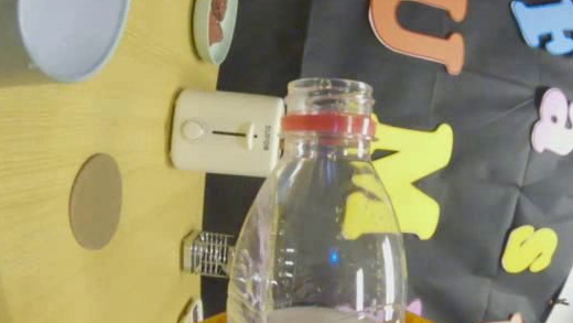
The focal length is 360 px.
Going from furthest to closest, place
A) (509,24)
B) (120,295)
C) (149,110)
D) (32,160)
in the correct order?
(509,24) → (149,110) → (120,295) → (32,160)

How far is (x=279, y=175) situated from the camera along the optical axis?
111 mm

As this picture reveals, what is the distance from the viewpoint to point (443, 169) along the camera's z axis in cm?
92.3

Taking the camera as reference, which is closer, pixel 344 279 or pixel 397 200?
pixel 344 279

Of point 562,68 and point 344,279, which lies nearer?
point 344,279

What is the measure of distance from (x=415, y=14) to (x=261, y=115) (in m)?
0.64

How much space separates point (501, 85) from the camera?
2.971 feet

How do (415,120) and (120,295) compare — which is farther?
(415,120)

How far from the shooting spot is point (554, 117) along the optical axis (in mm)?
946

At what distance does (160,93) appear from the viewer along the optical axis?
1.445 feet

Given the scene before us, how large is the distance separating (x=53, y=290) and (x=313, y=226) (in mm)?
257

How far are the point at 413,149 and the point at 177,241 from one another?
0.64m

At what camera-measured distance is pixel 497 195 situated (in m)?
0.96

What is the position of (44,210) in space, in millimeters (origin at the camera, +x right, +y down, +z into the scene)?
(-184, 39, 226)

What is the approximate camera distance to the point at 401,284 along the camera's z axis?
10.3cm

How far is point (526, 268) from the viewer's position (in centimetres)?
103.8

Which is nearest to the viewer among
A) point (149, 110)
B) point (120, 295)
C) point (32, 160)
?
point (32, 160)

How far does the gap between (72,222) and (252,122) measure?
0.27 meters

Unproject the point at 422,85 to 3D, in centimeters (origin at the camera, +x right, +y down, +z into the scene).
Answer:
(35.0, -23.0, 87.6)

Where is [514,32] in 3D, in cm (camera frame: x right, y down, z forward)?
(68.5, -46.6, 88.3)

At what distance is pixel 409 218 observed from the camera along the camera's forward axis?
0.93m

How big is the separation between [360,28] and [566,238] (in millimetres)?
1158

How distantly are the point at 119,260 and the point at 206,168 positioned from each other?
0.19 m
